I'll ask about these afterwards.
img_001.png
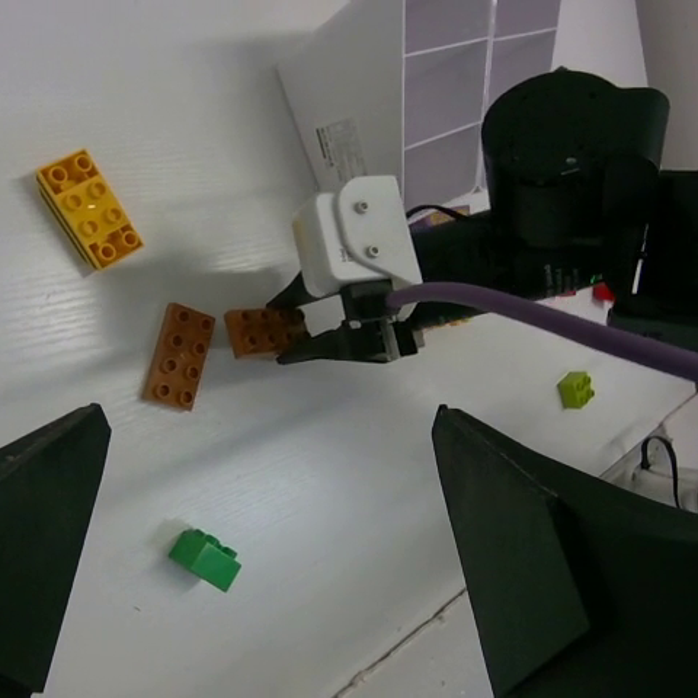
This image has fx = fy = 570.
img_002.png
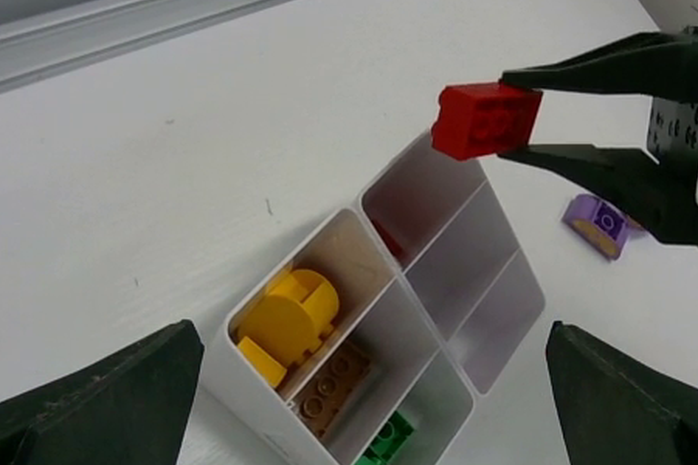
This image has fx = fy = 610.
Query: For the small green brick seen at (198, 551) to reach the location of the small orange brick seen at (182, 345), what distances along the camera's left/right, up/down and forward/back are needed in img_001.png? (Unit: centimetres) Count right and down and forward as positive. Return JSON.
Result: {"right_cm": -1, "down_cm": -12, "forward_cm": 2}
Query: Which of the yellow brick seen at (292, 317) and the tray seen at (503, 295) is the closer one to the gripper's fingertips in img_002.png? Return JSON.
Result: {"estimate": "yellow brick"}
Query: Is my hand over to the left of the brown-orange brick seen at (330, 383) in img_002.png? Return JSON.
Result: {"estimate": false}
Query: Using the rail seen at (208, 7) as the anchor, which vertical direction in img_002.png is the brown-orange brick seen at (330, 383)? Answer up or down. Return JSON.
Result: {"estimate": "down"}
